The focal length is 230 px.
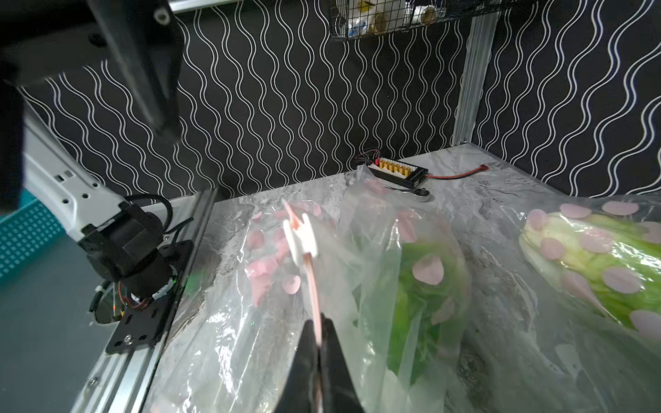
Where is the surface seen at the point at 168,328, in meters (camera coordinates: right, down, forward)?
(-0.228, 0.177, 0.348)

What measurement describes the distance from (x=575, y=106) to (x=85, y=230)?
2.609 feet

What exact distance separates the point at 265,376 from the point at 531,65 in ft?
2.32

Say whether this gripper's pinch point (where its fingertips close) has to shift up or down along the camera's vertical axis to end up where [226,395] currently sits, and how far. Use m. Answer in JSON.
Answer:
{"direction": "down", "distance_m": 0.160}

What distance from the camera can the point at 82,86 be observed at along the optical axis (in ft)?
1.58

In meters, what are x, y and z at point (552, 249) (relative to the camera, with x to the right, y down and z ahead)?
(0.287, 0.055, 0.285)

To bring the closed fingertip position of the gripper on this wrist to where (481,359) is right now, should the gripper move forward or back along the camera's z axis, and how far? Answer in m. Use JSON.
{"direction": "forward", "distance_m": 0.164}

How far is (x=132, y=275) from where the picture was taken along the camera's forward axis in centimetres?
34.3

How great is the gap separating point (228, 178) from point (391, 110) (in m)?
0.48

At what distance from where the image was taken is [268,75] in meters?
0.53

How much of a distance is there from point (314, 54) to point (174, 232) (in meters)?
0.49

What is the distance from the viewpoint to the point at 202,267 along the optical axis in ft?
1.43

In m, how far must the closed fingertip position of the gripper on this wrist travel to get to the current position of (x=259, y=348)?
0.26

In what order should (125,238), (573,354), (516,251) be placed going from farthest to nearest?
(516,251) > (125,238) > (573,354)

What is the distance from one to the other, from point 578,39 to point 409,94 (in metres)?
0.30

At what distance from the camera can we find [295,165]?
26.06 inches

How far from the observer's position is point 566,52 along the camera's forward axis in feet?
1.36

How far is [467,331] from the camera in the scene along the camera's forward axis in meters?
0.28

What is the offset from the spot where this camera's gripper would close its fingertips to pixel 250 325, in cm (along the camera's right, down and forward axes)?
(-10.0, 11.3, 23.5)

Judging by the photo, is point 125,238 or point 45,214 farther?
point 45,214

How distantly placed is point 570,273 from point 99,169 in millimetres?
906

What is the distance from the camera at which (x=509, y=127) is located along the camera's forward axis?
54.8 cm

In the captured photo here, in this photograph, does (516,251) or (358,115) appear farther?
(358,115)

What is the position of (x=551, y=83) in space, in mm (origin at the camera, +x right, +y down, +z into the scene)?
(447, -214, 448)

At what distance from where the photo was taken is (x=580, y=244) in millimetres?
265

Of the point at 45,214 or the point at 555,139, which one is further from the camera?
the point at 45,214

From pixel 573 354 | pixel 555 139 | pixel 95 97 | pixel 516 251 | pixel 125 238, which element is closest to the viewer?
pixel 573 354
